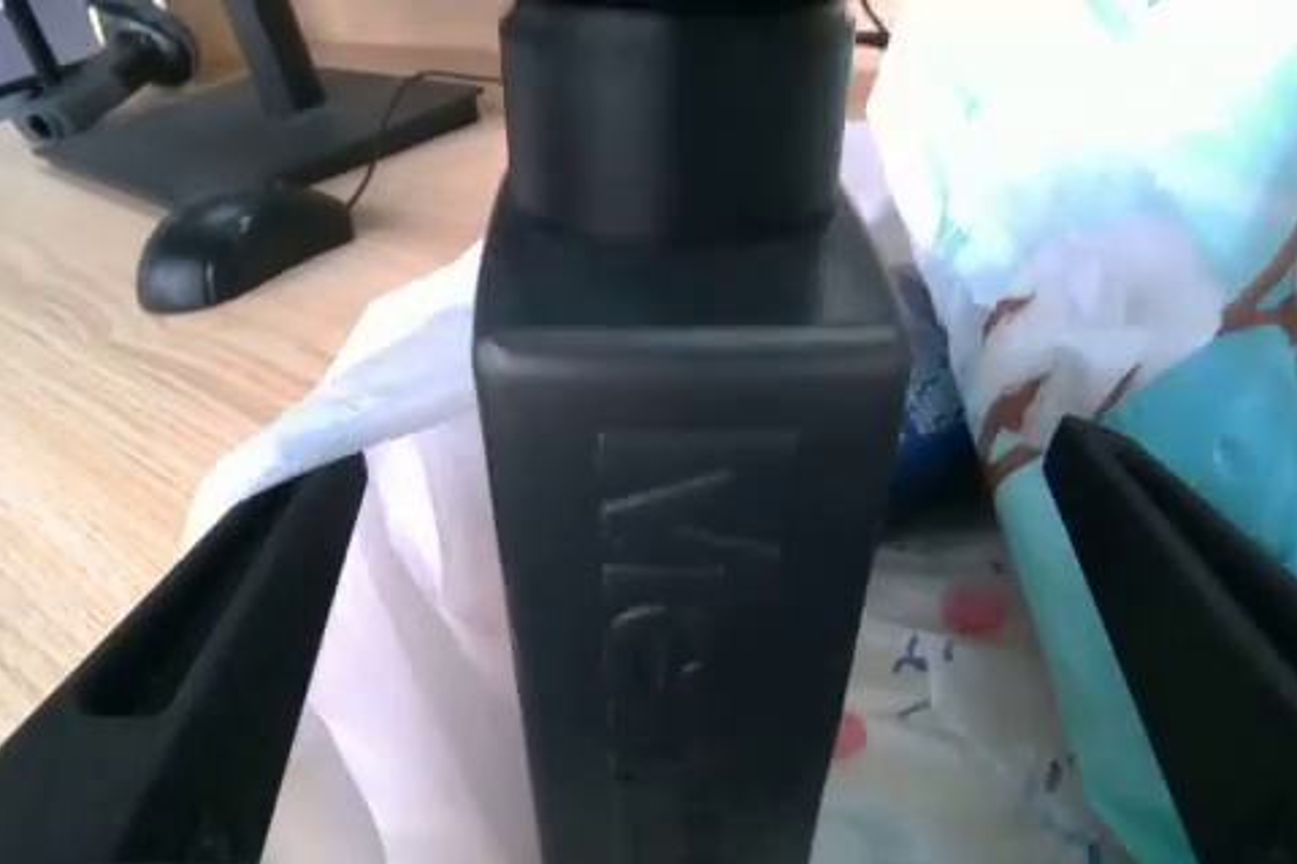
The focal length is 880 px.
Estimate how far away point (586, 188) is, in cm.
7.5
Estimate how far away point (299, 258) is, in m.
0.37
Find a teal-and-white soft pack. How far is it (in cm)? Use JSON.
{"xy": [1206, 174], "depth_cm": 12.7}
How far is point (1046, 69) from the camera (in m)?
0.16
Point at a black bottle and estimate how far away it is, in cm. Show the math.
Position in the image: (694, 361)
Edges: (488, 465), (889, 465)
Size in pixels = 889 - 488 = 401 px
True size ≈ 3.3 cm
Distance = focal length · true size / size in pixels = 880 · 3.3 / 401 = 7.2 cm
